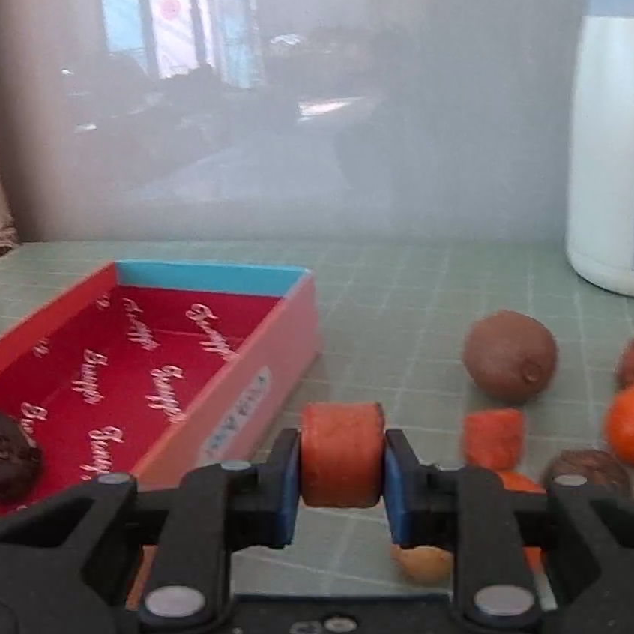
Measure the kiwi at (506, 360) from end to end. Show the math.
Physical span ≈ 4.7 cm
Edges: (489, 396), (529, 317)
Apparent span = √((529 - 489)² + (396 - 317)²) = 89 px
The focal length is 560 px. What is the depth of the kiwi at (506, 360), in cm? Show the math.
Depth = focal length × physical span / apparent span = 560 × 4.7 / 89 = 29.6 cm
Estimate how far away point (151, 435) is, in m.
0.295
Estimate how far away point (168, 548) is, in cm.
6.7
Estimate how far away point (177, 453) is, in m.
0.213
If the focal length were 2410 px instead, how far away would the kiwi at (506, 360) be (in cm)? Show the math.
Depth = focal length × physical span / apparent span = 2410 × 4.7 / 89 = 127.3 cm
